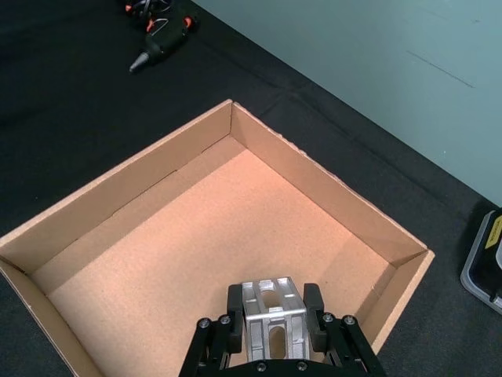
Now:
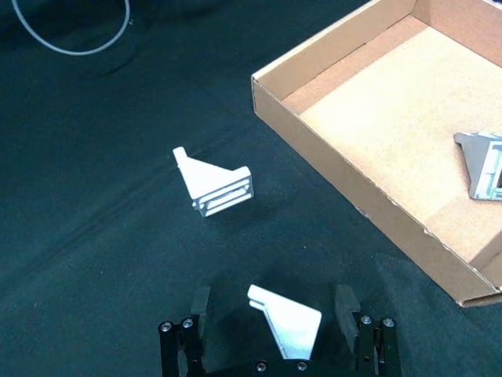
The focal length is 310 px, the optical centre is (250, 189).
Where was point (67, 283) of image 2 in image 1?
out of view
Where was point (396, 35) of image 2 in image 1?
[210, 160]
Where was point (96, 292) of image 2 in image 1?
out of view
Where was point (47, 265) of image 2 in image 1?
out of view
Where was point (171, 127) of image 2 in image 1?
out of view
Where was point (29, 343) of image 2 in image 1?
out of view
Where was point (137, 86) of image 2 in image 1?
out of view
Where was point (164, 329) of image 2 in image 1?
on the gripper
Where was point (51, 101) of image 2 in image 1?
out of view
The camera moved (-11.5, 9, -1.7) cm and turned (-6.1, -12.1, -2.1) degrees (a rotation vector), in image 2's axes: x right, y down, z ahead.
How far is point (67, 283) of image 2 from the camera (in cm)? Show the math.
In image 1: out of view, so can't triangulate
Depth by eye ≈ 20.3 cm
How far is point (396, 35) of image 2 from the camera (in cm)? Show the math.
In image 1: (210, 160)
Lens distortion: small
Corrected for the turn = (210, 160) rotated by (6.1, 12.1, 2.1) degrees = (277, 126)
Shift in x = 277 - 396 = -119 px
Pixels from centre = 277 - 250 = 27 px
Depth = (focal length × move right - pixels from centre × move ahead) / shift = (310 × (-11.5) - 27 × (-1.7)) / (-119) = (-3565 - (-45.9)) / (-119) = -3519.1 / (-119) = 29.6 cm
